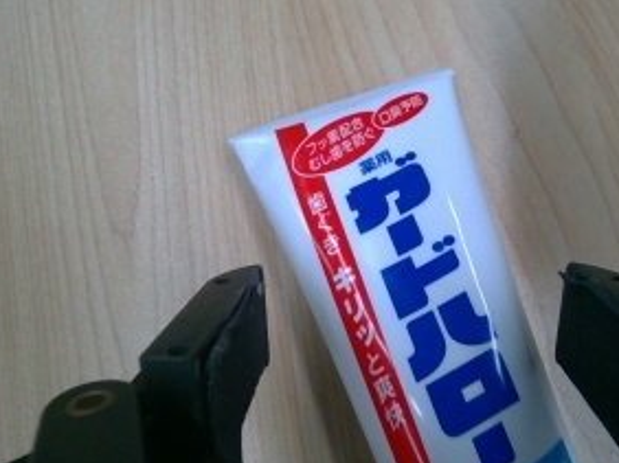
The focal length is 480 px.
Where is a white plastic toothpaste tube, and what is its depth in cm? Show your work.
Position in the image: (361, 170)
Endpoints: (331, 352), (515, 294)
Size in the image = sqrt((515 - 331)^2 + (352 - 294)^2) = 193 px
True size: about 4.3 cm
Depth = focal length * true size / size in the image = 480 * 4.3 / 193 = 10.7 cm
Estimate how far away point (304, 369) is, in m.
0.127
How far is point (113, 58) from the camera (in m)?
0.134
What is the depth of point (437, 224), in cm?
10.8
